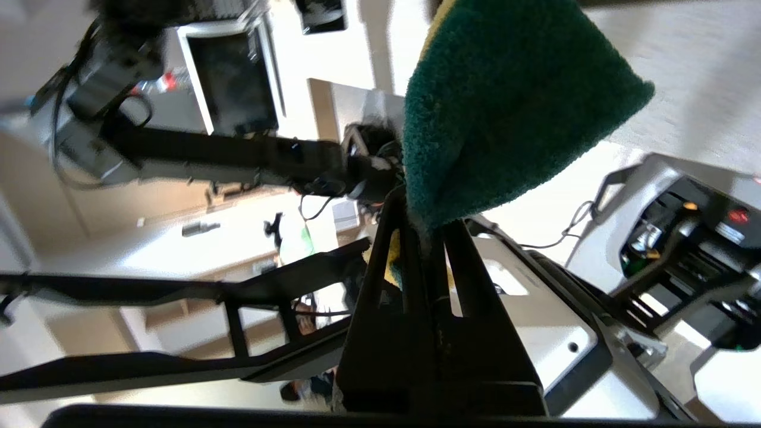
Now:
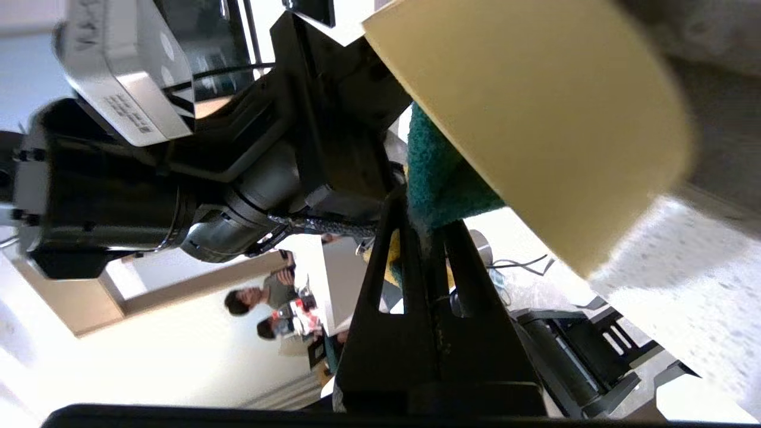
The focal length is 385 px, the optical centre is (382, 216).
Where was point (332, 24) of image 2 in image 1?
[344, 27]
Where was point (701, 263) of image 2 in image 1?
[624, 49]
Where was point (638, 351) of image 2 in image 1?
[661, 319]
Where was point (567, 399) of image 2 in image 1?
[576, 304]
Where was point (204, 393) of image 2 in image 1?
out of view
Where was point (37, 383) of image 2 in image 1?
out of view
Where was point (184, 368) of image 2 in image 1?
out of view
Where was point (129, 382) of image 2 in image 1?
out of view
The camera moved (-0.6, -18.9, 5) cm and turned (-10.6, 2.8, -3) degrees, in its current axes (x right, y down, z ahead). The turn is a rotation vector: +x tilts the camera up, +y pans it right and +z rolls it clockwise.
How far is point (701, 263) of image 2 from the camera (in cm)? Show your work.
Same point in image 1: (624, 49)
Lens distortion: small
Without the rotation = (624, 49) rotated by (10.6, -2.8, 3) degrees = (632, -23)
Shift in y = -23 - 263 = -286 px
Pixels from centre = -23 - 216 = -239 px
Depth = (focal length × move down - pixels from centre × move ahead) / shift = (385 × (-18.9) - (-239) × 5) / (-286) = (-7276.5 - (-1195)) / (-286) = -6081.5 / (-286) = 21.3 cm
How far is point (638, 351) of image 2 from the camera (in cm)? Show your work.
Same point in image 1: (661, 319)
Lens distortion: small
Without the rotation = (661, 319) rotated by (10.6, -2.8, 3) degrees = (621, 256)
Shift in y = 256 - 351 = -95 px
Pixels from centre = 256 - 216 = 40 px
Depth = (focal length × move down - pixels from centre × move ahead) / shift = (385 × (-18.9) - 40 × 5) / (-95) = (-7276.5 - 200) / (-95) = -7476.5 / (-95) = 78.7 cm
